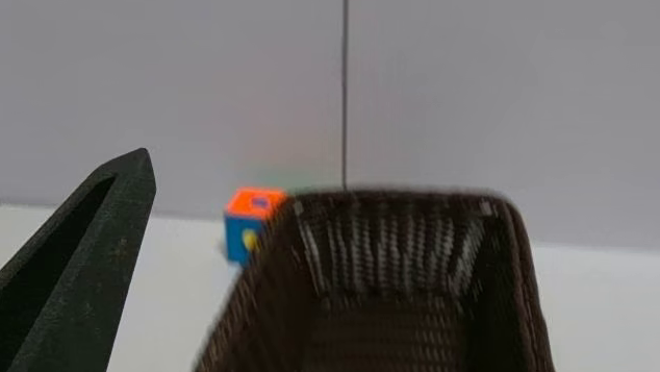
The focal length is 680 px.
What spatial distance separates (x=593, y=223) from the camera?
0.687 m

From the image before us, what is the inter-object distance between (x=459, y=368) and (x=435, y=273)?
0.098 meters

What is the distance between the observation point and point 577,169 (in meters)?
0.663

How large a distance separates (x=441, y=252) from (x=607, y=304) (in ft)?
0.552

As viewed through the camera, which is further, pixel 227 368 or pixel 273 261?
pixel 273 261

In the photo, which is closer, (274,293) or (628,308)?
(274,293)

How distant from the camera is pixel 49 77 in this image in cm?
70.9

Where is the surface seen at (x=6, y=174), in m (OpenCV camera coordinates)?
(-0.363, -0.012, 0.773)

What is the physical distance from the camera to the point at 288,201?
57.9 centimetres

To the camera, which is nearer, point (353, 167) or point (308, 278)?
point (308, 278)

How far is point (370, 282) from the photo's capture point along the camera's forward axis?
604 millimetres

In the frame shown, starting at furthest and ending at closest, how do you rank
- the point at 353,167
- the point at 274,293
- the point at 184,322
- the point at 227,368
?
the point at 353,167
the point at 184,322
the point at 274,293
the point at 227,368

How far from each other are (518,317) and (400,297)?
19.6 cm

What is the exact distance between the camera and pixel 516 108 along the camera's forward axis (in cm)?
64.5

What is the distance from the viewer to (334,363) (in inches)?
20.78

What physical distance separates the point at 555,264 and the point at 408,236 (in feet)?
0.614

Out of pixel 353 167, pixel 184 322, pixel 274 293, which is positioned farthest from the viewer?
pixel 353 167

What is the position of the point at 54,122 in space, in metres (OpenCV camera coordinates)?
(-0.293, -0.067, 0.733)

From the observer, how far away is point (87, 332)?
0.318ft

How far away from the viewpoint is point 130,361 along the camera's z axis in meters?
0.549

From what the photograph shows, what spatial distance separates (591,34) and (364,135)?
0.757 feet

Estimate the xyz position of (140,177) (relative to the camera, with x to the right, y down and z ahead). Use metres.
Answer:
(-0.034, -0.001, 0.122)

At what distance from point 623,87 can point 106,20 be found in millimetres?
495
